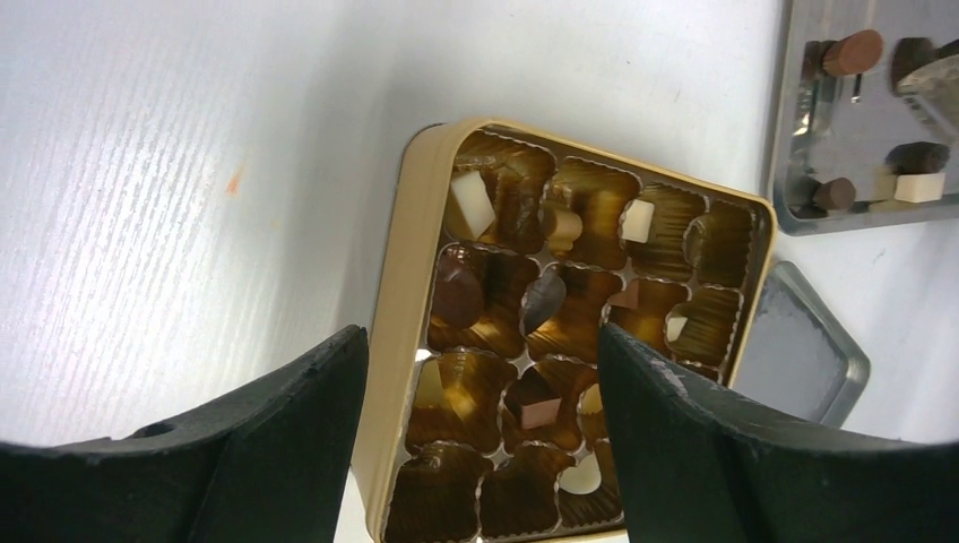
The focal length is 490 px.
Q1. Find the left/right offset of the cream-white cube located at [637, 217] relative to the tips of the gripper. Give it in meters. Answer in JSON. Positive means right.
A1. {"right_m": 0.074}

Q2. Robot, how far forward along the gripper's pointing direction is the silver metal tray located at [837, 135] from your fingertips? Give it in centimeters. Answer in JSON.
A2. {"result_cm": 20.4}

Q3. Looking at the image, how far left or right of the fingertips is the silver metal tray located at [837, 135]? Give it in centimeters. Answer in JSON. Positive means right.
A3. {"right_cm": 24.6}

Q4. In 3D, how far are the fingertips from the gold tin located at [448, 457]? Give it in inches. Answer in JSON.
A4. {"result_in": 3.6}

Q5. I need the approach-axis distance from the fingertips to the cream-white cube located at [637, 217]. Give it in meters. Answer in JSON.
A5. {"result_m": 0.088}

